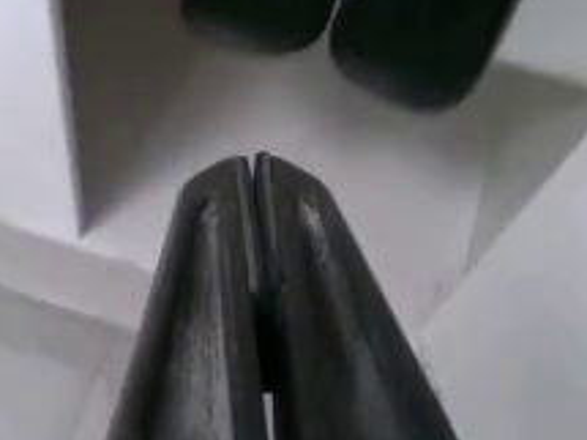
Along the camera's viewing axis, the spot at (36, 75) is 50.3 cm out.
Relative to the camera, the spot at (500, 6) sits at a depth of 40.8 cm.
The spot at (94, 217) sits 63.7 cm from the camera.
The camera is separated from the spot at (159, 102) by 67.2 cm.
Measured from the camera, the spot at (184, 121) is 66.7 cm away.
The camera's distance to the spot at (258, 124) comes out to 67.0 cm.
